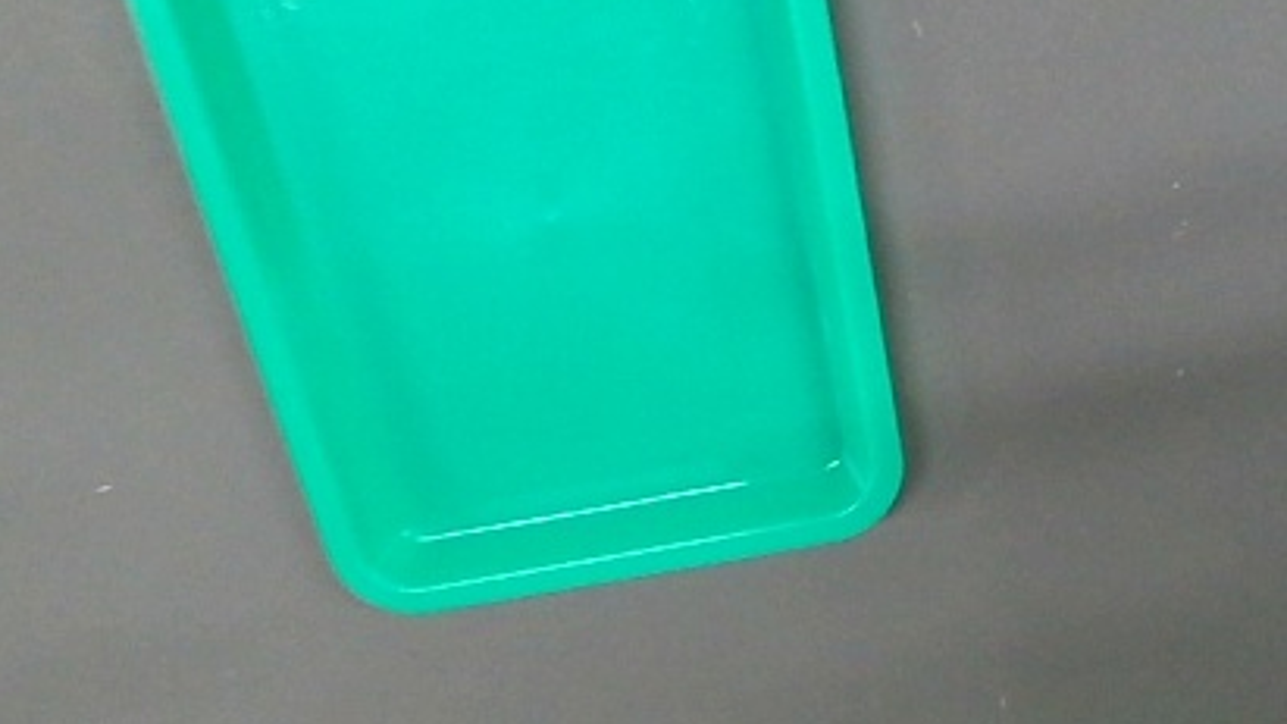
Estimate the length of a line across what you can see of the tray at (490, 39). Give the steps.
True span ~ 26.3 cm
Opposite edges: (216, 246), (842, 121)
Apparent span = sqrt((842 - 216)**2 + (246 - 121)**2) = 638 px
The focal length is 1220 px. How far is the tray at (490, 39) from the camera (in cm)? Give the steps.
Depth = focal length * true span / apparent span = 1220 * 26.3 / 638 = 50.3 cm
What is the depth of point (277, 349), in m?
0.516
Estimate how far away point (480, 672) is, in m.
0.604
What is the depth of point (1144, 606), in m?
0.601
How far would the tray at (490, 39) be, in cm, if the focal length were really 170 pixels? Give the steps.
Depth = focal length * true span / apparent span = 170 * 26.3 / 638 = 7.0 cm
